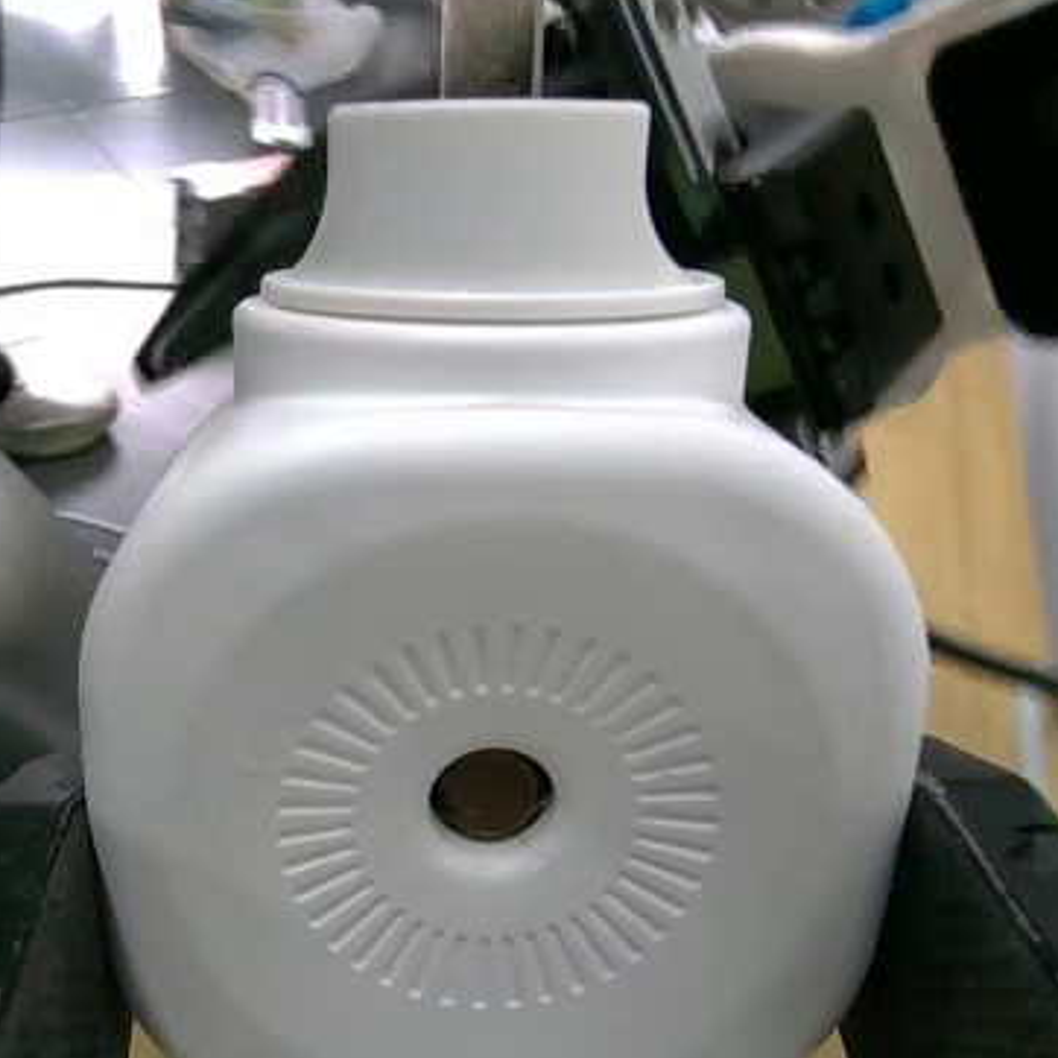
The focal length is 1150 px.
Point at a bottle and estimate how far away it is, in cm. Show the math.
Location: (507, 673)
Edges: (89, 621), (922, 621)
Span in the image = 922 - 89 = 833 px
Real span: about 5.4 cm
Depth = focal length * real span / span in the image = 1150 * 5.4 / 833 = 7.5 cm
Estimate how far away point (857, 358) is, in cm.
15.9
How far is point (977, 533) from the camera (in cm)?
43.9
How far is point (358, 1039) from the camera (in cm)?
8.2
